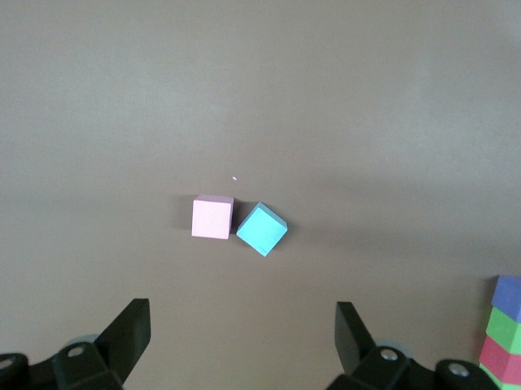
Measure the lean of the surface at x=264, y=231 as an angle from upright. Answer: approx. 87 degrees
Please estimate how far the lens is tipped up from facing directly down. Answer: approx. 9 degrees
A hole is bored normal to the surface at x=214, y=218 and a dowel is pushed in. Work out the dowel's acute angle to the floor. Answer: approx. 88 degrees
